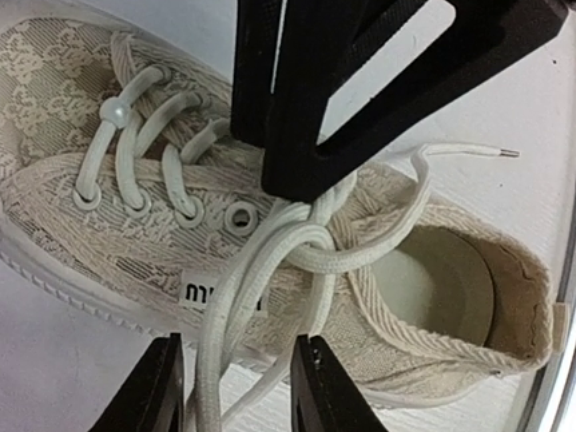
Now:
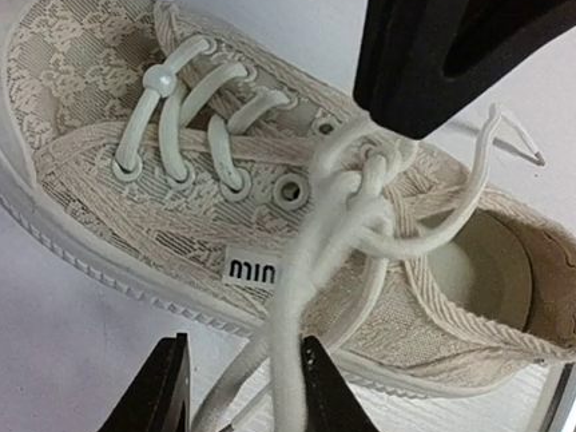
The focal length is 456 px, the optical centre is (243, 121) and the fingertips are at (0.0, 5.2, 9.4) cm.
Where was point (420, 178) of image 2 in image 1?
[369, 200]
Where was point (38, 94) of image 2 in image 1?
[1, 127]
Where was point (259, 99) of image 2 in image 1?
[211, 128]
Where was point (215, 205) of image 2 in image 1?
[171, 232]
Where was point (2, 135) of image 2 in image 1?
out of view
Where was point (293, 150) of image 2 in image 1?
[242, 179]
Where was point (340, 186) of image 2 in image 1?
[289, 215]
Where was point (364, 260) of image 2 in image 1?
[311, 283]
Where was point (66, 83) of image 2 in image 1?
[28, 115]
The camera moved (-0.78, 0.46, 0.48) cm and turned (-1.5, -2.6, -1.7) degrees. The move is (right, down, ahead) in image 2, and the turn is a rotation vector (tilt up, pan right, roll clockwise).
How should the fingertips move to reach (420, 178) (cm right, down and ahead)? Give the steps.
In image 1: (369, 200)
Lens distortion: too large to triangulate
Depth by eye ~ 11.5 cm
Right of the camera ~ 4.7 cm
Down from the camera ~ 1.5 cm
From the fingertips = (right, down, depth) - fingertips = (4.7, 1.5, 11.5) - (0.0, 5.2, 9.4) = (4.7, -3.7, 2.1) cm
Between the fingers? no
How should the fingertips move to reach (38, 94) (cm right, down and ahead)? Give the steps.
In image 1: (1, 127)
Lens distortion: too large to triangulate
Depth by eye ~ 12.8 cm
Right of the camera ~ -6.2 cm
Down from the camera ~ -0.8 cm
From the fingertips = (right, down, depth) - fingertips = (-6.2, -0.8, 12.8) - (0.0, 5.2, 9.4) = (-6.2, -6.0, 3.4) cm
Between the fingers? no
